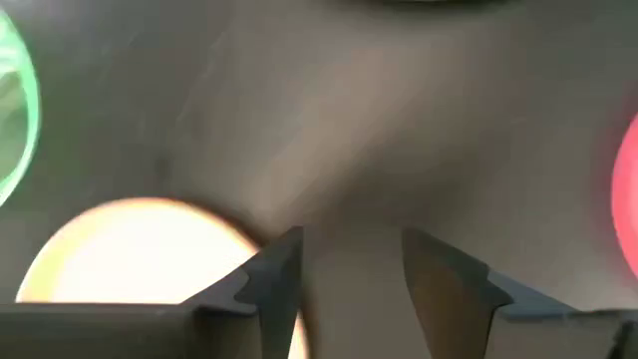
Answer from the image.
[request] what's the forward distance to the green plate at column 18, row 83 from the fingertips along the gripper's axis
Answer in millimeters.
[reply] Looks like 114 mm.
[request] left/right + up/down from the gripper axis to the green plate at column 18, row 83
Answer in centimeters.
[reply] Shift 20.2 cm left and 4.5 cm up.
